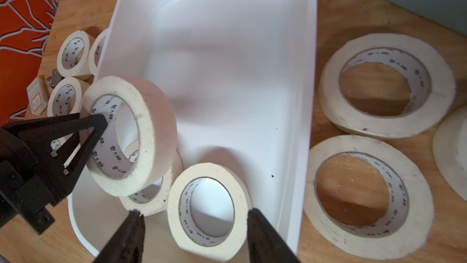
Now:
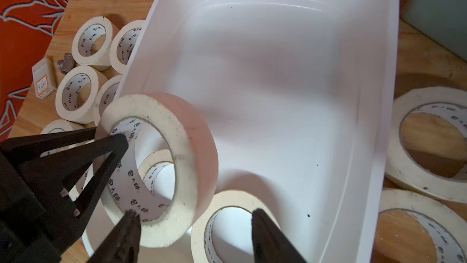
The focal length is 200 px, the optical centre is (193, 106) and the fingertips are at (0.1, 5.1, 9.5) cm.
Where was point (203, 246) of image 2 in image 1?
[178, 217]
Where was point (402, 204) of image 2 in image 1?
[346, 147]
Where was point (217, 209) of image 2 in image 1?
[190, 180]
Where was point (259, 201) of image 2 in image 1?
[228, 170]
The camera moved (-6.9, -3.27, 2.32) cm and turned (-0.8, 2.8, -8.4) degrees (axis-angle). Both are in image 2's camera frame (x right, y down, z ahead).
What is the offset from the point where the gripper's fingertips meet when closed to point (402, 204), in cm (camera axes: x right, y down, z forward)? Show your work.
Same point in image 1: (346, 147)
Lens distortion: small
With the camera's turn undone = (346, 147) rotated by (0.8, -2.8, 8.4) degrees = (324, 163)
Shift in x = 324 - 402 = -78 px
Pixels from centre = 324 - 193 = 131 px
Depth = (focal length * move right - pixels from centre * move ahead) / shift = (200 * (-6.9) - 131 * 2.32) / (-78) = (-1380 - 303.92) / (-78) = -1683.92 / (-78) = 21.6 cm
Right of the camera ≈ 22.7 cm
Down from the camera ≈ 9.8 cm
Offset = (right, down, depth) - fingertips = (22.7, 9.8, 21.6) - (0.1, 5.1, 9.5) = (22.6, 4.7, 12.1) cm
Between the fingers? no
